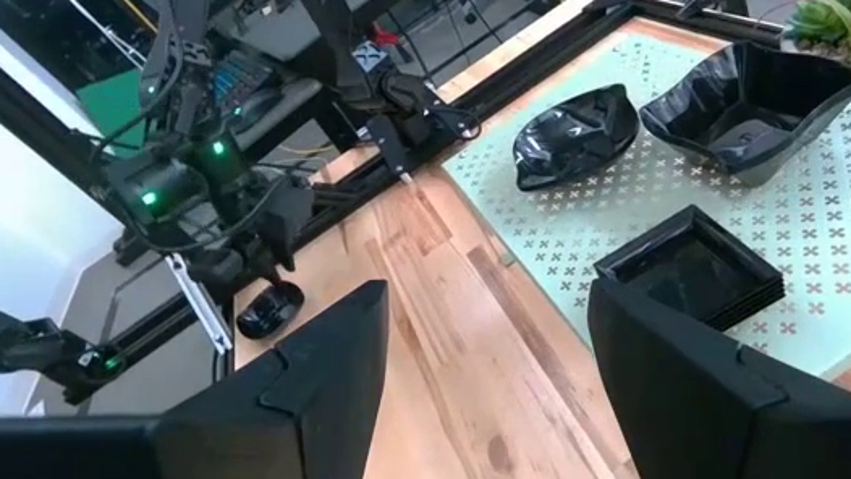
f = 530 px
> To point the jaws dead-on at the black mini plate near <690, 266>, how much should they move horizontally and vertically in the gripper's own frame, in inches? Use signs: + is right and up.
[4.3, -2.4]
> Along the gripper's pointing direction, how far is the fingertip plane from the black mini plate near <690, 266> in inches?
5.4
